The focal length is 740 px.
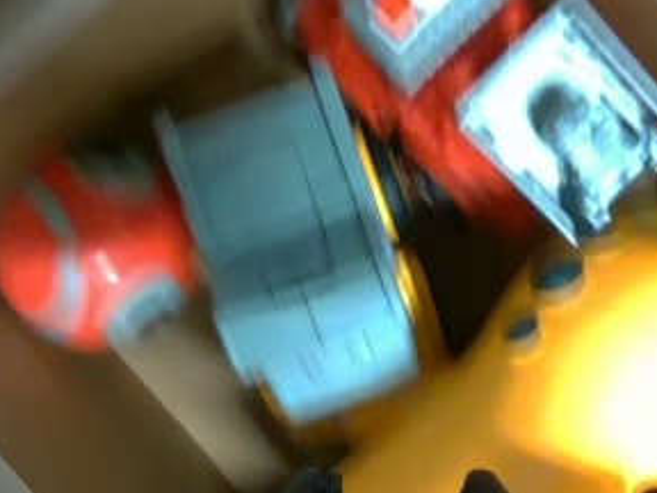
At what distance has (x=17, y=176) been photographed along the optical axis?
7.99 inches

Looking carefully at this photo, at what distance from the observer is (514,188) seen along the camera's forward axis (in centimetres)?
18.1

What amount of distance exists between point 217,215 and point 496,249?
0.101 metres

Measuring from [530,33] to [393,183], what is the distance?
0.050 meters

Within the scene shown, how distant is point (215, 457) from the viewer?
261mm

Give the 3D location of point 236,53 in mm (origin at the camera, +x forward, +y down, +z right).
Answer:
(245, -63, -29)

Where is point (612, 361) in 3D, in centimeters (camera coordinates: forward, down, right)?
(16.1, 2.6, 6.4)

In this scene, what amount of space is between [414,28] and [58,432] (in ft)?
0.440

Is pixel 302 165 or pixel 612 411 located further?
pixel 302 165

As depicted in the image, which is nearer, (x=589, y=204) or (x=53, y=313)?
(x=589, y=204)

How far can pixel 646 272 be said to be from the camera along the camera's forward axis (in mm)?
165

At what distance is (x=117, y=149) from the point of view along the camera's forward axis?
0.208 metres

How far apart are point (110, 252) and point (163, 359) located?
0.237ft

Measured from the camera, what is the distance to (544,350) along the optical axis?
166 mm

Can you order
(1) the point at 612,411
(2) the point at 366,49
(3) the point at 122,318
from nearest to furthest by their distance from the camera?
(1) the point at 612,411
(2) the point at 366,49
(3) the point at 122,318

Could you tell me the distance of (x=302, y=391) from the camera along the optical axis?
18.9cm

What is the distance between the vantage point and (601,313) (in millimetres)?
164

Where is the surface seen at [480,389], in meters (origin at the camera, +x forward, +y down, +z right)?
(0.172, 0.034, 0.036)

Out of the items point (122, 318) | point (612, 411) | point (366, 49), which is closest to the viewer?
point (612, 411)

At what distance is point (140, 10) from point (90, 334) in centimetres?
8.7

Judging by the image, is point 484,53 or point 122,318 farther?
point 122,318

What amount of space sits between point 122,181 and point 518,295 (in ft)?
0.353

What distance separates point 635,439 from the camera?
159 mm
